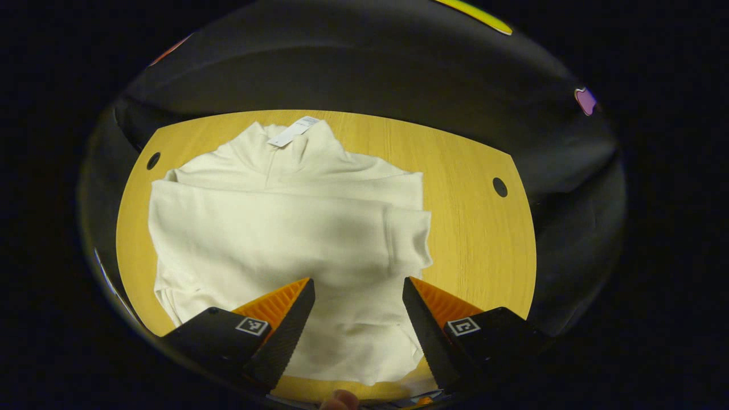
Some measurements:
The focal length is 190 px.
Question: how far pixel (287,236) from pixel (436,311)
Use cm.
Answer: Just about 18.7 cm.

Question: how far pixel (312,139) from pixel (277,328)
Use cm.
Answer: Just about 29.7 cm.

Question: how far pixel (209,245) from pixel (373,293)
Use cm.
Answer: Just about 23.9 cm.

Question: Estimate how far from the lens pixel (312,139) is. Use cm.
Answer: Around 28.0 cm.

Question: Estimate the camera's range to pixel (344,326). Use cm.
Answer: 18.7 cm.

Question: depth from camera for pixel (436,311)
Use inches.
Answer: I'd say 3.4 in.

